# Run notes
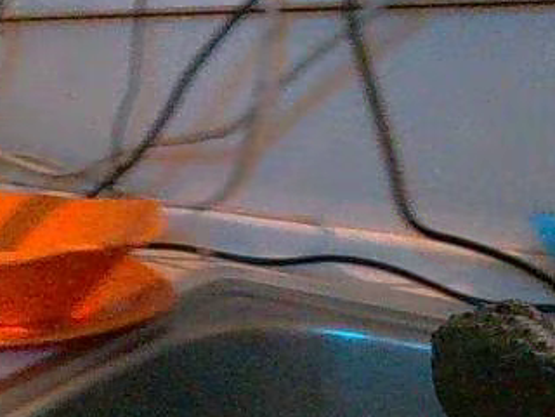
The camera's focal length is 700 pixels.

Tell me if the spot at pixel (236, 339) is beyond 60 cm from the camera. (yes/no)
no
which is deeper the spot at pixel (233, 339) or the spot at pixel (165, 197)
spot at pixel (165, 197)
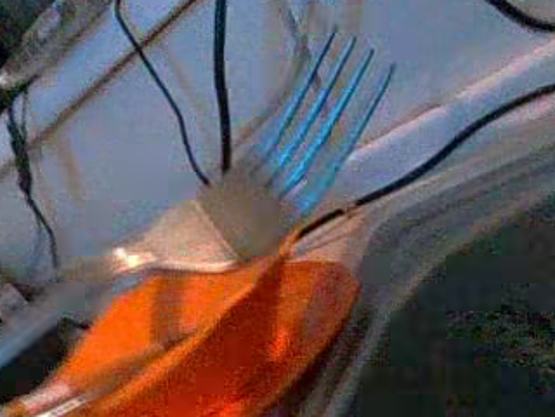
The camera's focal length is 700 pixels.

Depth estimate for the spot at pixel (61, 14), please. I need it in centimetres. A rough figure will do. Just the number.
49
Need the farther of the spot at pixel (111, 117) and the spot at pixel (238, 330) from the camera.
spot at pixel (111, 117)
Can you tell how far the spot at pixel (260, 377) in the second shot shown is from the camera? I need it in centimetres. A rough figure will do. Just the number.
37
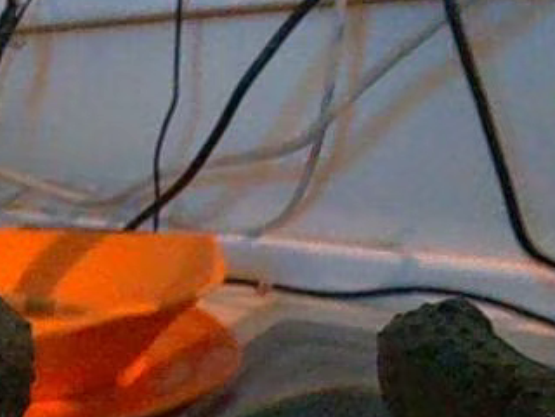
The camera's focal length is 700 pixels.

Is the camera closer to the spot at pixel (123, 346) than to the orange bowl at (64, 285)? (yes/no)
yes
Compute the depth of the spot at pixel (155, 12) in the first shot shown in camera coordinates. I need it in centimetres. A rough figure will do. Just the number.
56
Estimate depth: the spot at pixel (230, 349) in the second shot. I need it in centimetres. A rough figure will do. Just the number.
34
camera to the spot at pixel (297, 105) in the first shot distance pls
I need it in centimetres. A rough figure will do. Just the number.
52
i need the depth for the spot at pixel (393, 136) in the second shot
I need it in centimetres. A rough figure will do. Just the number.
51
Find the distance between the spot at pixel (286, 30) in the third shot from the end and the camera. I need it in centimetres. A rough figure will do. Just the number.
51
